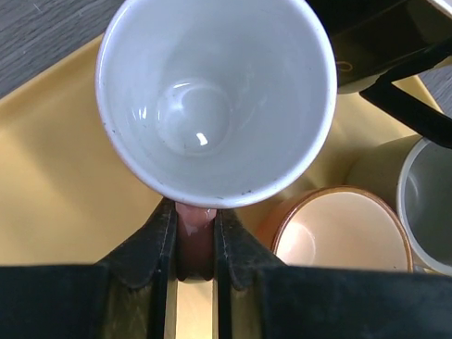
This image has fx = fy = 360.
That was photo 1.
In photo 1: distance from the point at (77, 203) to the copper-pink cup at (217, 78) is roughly 9.1 cm
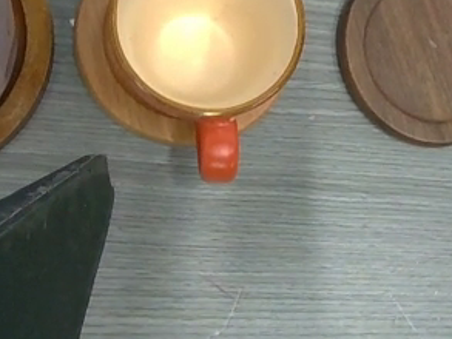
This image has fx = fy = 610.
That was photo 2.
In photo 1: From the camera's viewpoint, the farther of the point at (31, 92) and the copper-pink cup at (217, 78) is the point at (31, 92).
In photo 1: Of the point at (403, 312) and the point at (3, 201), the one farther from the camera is the point at (3, 201).
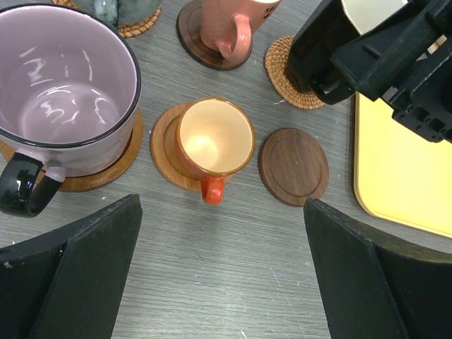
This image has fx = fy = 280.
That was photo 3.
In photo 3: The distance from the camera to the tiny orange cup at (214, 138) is 21.7 cm.
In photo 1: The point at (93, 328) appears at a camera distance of 3.7 cm.
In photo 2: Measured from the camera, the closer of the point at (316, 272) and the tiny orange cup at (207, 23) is the tiny orange cup at (207, 23).
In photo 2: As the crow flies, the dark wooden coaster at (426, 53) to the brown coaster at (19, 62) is 17.4 cm.
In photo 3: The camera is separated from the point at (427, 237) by 36.5 cm.
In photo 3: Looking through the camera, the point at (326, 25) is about 24.3 cm away.
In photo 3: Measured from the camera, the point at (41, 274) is 6.9 cm away.
